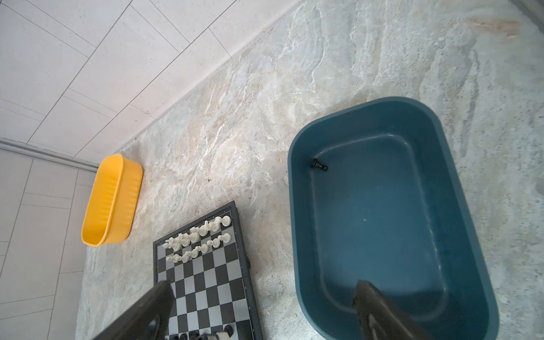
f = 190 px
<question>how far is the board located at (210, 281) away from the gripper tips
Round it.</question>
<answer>Roughly 0.29 meters.</answer>
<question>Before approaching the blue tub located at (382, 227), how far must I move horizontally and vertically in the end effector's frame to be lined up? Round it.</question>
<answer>Right by 0.16 meters, then down by 0.07 meters.</answer>
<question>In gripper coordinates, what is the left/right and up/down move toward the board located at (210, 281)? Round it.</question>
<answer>Left by 0.09 meters, then down by 0.22 meters.</answer>
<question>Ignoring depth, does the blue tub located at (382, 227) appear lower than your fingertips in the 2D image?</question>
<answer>No.</answer>
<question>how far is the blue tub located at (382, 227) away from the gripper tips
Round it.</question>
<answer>Roughly 0.22 meters.</answer>
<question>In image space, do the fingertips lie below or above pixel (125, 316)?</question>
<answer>Above.</answer>
